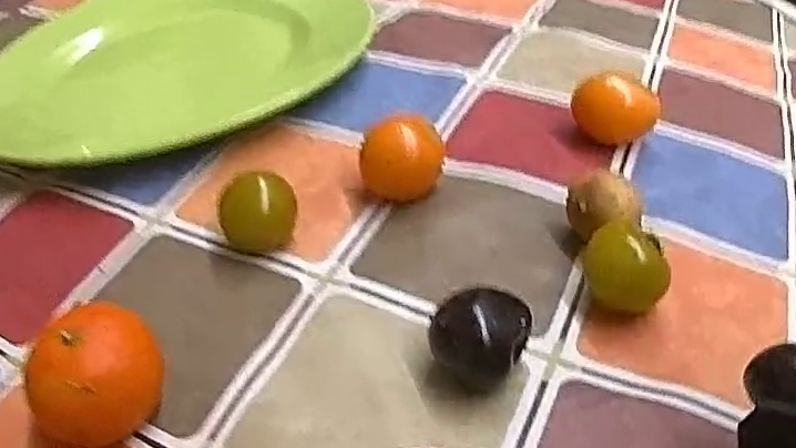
Q: left or right: which way must the green plate at (172, 62) shift to be centred horizontally in the frame? Format: JSON
A: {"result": "right"}
Q: The dark fruit at (480, 332) stays put; if you carried the green plate at (172, 62) there, would you move it right or left across the image? Format: JSON
A: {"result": "right"}
Q: Is the dark fruit at (480, 332) less than 4 centimeters wide? Format: JSON
A: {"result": true}
Q: To drag the green plate at (172, 62) across to the dark fruit at (480, 332), does it go up or down in the image? Format: JSON
A: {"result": "down"}
Q: Camera-relative depth: does the dark fruit at (480, 332) move closer or farther to get to the green plate at (172, 62)? Format: JSON
A: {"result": "farther"}
